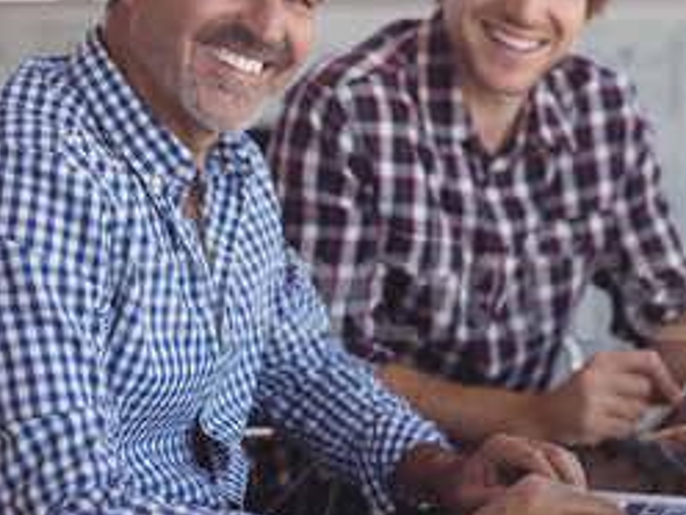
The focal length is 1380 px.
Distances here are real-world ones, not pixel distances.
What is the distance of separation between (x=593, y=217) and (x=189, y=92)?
3.03 feet

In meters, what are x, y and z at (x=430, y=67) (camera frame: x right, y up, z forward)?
(0.13, 0.28, 2.07)

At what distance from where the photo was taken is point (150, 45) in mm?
1414

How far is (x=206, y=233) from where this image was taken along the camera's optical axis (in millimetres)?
1450

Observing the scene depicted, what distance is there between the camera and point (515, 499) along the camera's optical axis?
3.52 feet

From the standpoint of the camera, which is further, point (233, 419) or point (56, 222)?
point (233, 419)

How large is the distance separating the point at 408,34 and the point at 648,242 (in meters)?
0.50

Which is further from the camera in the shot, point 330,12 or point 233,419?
point 330,12

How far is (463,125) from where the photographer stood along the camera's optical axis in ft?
6.67

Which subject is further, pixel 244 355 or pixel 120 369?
pixel 244 355

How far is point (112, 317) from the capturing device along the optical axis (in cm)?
126

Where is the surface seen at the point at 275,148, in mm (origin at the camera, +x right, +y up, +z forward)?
(-96, 157, 2021)

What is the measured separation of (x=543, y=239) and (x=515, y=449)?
80 centimetres

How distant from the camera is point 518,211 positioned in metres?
2.07

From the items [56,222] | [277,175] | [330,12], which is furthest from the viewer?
[330,12]

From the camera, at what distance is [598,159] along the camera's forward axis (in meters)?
2.13

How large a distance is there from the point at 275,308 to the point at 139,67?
1.12 ft

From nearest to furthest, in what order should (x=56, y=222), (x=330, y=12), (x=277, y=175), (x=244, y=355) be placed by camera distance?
1. (x=56, y=222)
2. (x=244, y=355)
3. (x=277, y=175)
4. (x=330, y=12)

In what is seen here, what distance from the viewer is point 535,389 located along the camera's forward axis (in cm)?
209

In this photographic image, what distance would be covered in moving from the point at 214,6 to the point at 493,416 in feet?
2.09

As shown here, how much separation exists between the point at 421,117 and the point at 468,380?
15.4 inches

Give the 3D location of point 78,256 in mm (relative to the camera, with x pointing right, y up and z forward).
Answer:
(-217, 1, 1179)

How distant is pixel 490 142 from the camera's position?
2.09m
